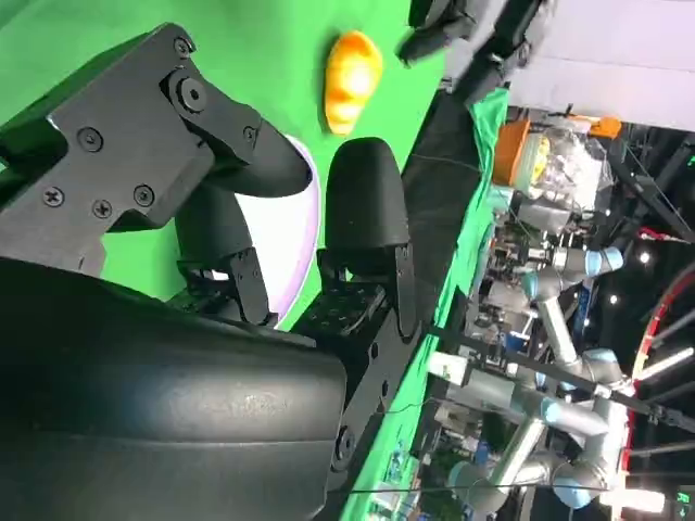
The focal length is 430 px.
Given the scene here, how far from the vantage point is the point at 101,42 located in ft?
0.687

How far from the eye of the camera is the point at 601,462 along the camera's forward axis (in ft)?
3.374

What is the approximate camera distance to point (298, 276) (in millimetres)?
431

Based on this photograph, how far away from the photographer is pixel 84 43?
8.01 inches
